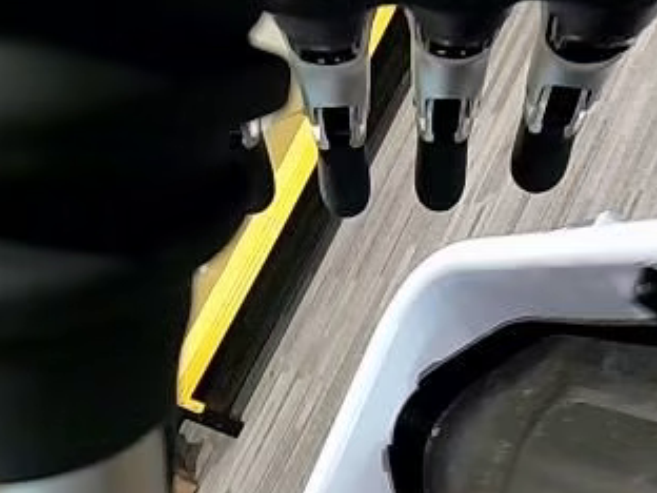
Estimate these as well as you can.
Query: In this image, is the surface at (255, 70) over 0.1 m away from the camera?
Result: no
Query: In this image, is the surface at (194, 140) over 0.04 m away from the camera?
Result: yes
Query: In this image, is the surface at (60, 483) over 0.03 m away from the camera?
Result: yes
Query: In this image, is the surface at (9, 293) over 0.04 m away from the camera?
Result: yes
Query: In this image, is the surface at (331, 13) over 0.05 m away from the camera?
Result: yes
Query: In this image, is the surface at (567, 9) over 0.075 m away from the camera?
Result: yes
